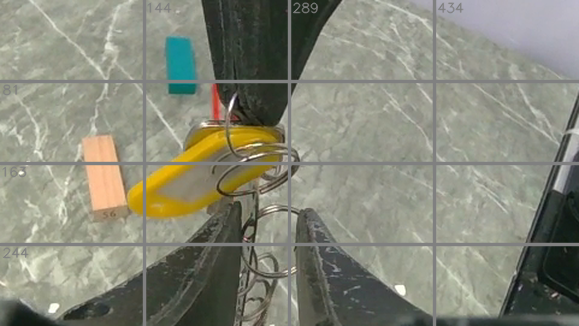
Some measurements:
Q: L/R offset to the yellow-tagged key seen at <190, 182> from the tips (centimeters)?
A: Left by 2.0 cm
